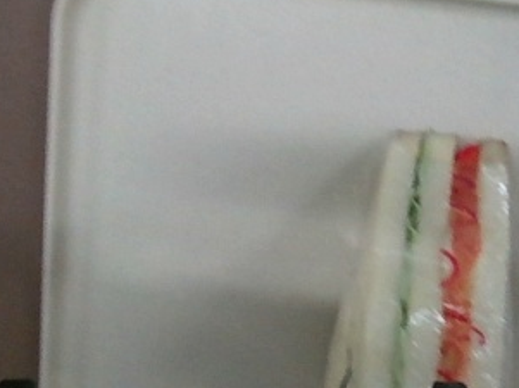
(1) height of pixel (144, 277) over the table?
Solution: 0 mm
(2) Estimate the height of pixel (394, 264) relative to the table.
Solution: 52 mm
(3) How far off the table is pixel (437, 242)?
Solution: 47 mm
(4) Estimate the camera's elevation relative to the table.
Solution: 284 mm
